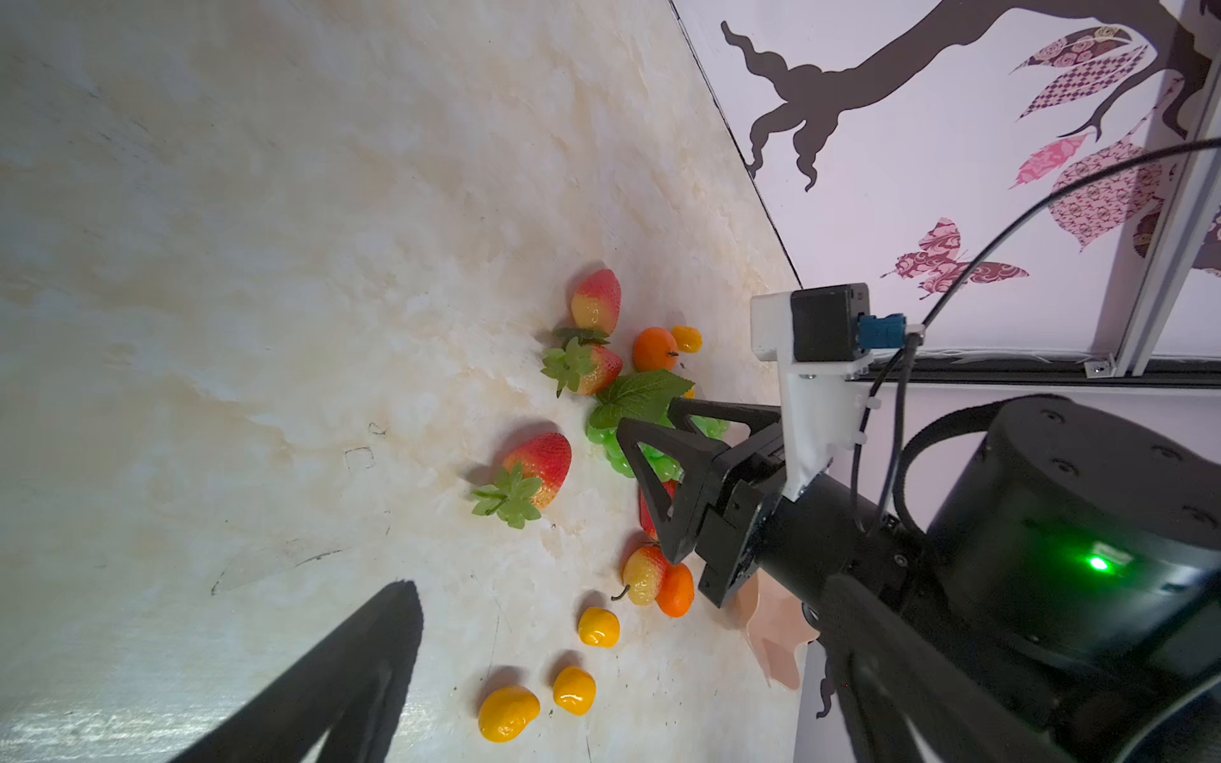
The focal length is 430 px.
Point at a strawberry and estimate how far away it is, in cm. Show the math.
Position in the image: (531, 472)
Endpoints: (496, 515), (566, 440)
Size in pixels = sqrt((566 - 496)**2 + (515 - 440)**2) = 103 px
Actual size ~ 6.2 cm
Depth = focal length * actual size / size in pixels = 430 * 6.2 / 103 = 25.9 cm
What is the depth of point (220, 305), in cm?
17.4
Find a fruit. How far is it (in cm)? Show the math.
Position in the image: (510, 708)
Endpoints: (489, 695), (522, 730)
Size in pixels = sqrt((522 - 489)**2 + (730 - 695)**2) = 48 px
Actual size ~ 2.7 cm
Depth = focal length * actual size / size in pixels = 430 * 2.7 / 48 = 24.2 cm
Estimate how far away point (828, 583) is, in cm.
9.2
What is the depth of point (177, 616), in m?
0.164
